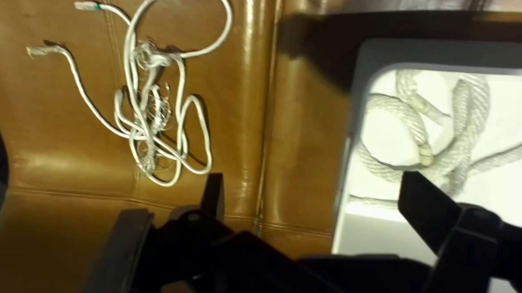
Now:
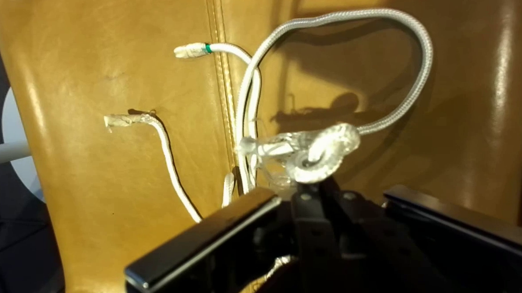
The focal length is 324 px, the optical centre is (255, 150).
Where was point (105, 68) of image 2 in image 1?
[23, 8]
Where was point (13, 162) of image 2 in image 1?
out of view
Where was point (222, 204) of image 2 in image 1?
[114, 108]
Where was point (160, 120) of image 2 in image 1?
[68, 50]
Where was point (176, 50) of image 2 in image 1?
[75, 3]
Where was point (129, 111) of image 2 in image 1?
[44, 42]
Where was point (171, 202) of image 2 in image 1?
[80, 105]
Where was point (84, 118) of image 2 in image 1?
[10, 42]
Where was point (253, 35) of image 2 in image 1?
[127, 3]
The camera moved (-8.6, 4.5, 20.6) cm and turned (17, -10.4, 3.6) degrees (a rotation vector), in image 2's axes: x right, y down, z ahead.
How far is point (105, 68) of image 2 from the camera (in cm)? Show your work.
Match in image 1: (23, 8)
Lens distortion: small
With the camera's turn undone = (23, 8) rotated by (-17, 10.4, -3.6) degrees = (110, 131)
Shift in y = 131 − 68 = 63 px
Pixels from centre = 131 − 150 = -19 px
Depth = (focal length × move down − pixels from centre × move ahead) ÷ shift = (324 × 4.5 − (-19) × 20.6) ÷ 63 = (1458 − (-391.4)) ÷ 63 = 1849.4 ÷ 63 = 29.4 cm
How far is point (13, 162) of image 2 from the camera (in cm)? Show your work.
Match in image 1: out of view, so can't triangulate
Estimated depth ≈ 131.7 cm
